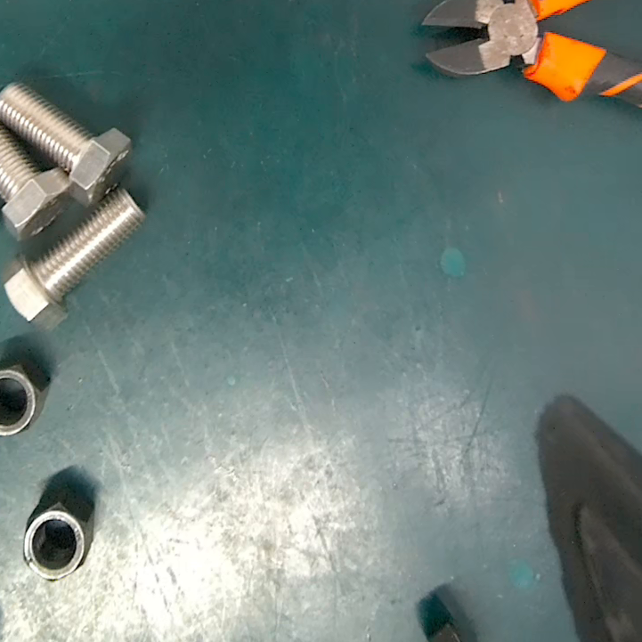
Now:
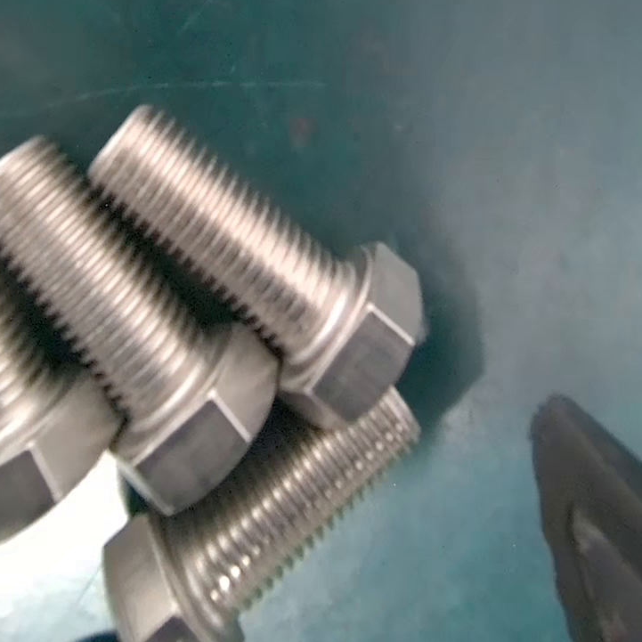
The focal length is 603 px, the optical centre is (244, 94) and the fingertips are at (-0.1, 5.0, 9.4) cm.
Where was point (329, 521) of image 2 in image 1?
[105, 254]
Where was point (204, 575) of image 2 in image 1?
[44, 273]
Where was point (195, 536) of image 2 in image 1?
[43, 263]
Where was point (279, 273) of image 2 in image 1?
[64, 138]
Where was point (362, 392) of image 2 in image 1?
[89, 176]
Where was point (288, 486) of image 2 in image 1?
[82, 238]
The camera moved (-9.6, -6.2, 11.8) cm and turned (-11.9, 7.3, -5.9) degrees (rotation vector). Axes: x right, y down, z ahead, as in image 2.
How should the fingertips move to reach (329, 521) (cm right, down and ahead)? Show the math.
Same point in image 1: (105, 254)
Lens distortion: small
With the camera's turn undone = (105, 254) rotated by (11.9, -7.3, 5.9) degrees = (17, 110)
Parallax in y = 110 - 521 = -411 px
Pixels from centre = 110 - 94 = 16 px
Depth = (focal length * move down - pixels from centre * move ahead) / parallax = (603 * (-6.2) - 16 * 11.8) / (-411) = (-3738.6 - 188.8) / (-411) = -3927.4 / (-411) = 9.6 cm
Right of the camera ≈ 1.3 cm
Down from the camera ≈ 6.4 cm
From the fingertips = (right, down, depth) - fingertips = (1.3, 6.4, 9.6) - (-0.1, 5.0, 9.4) = (1.4, 1.4, 0.2) cm
Between the fingers? maybe
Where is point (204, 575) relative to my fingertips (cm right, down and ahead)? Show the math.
Same point in image 1: (44, 273)
Lens distortion: small
With the camera's turn undone = (44, 273) rotated by (11.9, -7.3, 5.9) degrees = (-48, 123)
Parallax in y = 123 - 575 = -452 px
Pixels from centre = 123 - 94 = 29 px
Depth = (focal length * move down - pixels from centre * move ahead) / parallax = (603 * (-6.2) - 29 * 11.8) / (-452) = (-3738.6 - 342.2) / (-452) = -4080.8 / (-452) = 9.0 cm
Right of the camera ≈ -0.6 cm
Down from the camera ≈ 6.8 cm
From the fingertips = (right, down, depth) - fingertips = (-0.6, 6.8, 9.0) - (-0.1, 5.0, 9.4) = (-0.5, 1.8, -0.4) cm
Between the fingers? maybe
